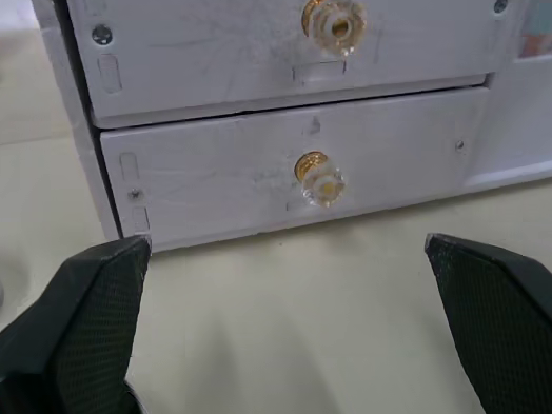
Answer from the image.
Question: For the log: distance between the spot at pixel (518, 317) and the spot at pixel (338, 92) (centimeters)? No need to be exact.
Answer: 10 centimeters

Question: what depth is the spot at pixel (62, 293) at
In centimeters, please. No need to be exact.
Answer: 6 centimeters

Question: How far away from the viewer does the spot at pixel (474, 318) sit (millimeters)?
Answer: 84 millimeters

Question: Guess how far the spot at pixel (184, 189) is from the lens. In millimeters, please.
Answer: 153 millimeters

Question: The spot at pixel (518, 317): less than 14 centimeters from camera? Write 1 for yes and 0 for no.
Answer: 1

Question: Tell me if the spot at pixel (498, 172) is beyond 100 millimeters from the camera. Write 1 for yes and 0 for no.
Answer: 1

